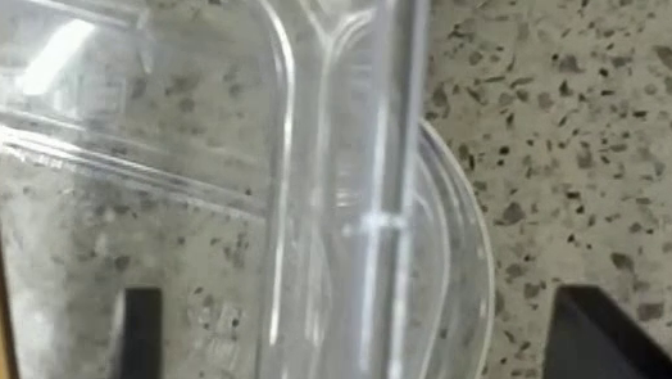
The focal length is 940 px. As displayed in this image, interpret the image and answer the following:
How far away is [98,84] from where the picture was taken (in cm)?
26.1

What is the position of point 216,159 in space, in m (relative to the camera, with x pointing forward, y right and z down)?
(0.259, -0.033, -0.008)

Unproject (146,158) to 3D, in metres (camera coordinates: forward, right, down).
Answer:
(0.257, -0.053, -0.009)

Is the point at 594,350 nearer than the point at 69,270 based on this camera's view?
Yes

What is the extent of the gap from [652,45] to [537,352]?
0.291ft

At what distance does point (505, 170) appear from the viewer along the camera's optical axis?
263 millimetres

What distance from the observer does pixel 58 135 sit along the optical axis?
257 mm

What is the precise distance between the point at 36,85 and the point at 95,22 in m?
0.025

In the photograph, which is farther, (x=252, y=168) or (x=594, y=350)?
(x=252, y=168)

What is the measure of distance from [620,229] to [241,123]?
104mm

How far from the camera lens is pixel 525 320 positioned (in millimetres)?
255

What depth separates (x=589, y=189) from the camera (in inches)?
10.35

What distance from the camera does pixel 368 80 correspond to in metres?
0.265

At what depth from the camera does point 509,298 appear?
0.256 metres

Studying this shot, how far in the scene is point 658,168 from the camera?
26.5cm

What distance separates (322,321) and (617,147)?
91 millimetres

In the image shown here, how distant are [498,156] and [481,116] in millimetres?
12

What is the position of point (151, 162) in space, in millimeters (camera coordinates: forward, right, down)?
(257, -51, -8)

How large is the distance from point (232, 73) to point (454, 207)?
7.1 cm

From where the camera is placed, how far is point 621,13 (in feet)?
0.896

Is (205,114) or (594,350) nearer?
(594,350)
